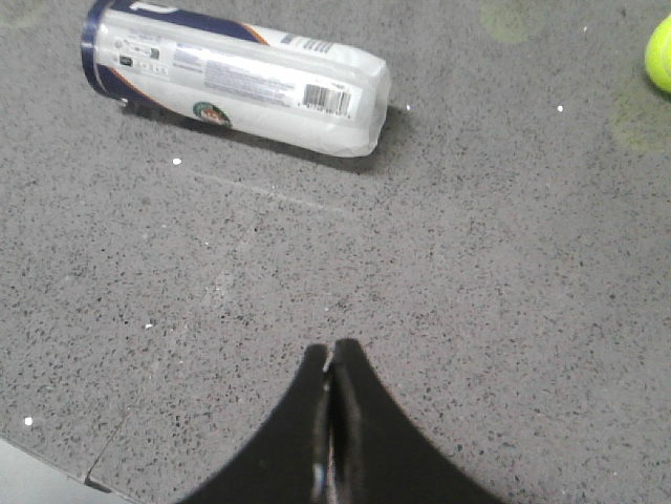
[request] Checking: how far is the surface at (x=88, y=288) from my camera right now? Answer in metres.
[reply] 0.334
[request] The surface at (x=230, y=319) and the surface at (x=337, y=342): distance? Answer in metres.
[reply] 0.068
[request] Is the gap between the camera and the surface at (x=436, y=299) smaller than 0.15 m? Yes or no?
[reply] no
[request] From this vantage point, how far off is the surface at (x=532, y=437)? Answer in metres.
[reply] 0.281
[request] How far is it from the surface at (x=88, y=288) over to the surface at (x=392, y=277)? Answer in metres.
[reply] 0.196
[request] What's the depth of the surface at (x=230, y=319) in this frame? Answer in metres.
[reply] 0.321
